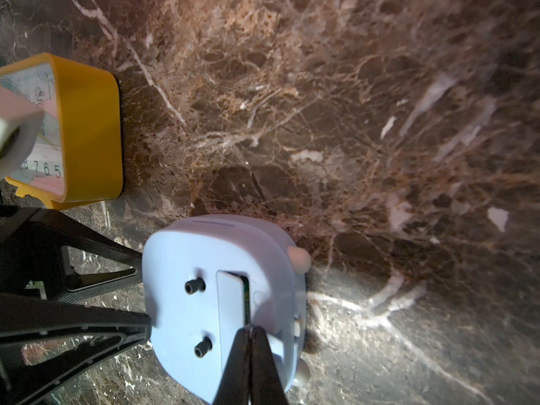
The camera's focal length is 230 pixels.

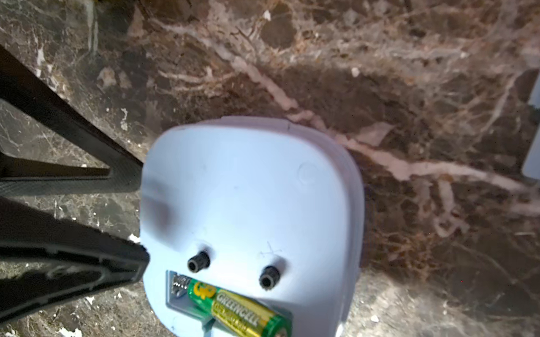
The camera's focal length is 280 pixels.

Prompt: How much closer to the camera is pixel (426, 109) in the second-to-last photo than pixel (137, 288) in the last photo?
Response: 3.3 inches.

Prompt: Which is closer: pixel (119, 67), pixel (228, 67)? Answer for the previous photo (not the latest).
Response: Pixel (228, 67).

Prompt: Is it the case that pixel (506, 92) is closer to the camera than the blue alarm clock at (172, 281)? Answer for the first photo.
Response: Yes.

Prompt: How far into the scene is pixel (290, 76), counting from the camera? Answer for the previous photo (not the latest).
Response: About 4.6 inches.

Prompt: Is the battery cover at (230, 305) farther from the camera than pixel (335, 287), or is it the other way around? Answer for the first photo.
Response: Pixel (335, 287).

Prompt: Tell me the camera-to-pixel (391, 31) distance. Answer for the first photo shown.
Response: About 3.9 inches.

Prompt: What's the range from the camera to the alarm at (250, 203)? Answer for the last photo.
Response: About 3.4 inches.

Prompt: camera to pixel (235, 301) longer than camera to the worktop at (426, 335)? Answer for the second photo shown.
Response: No.

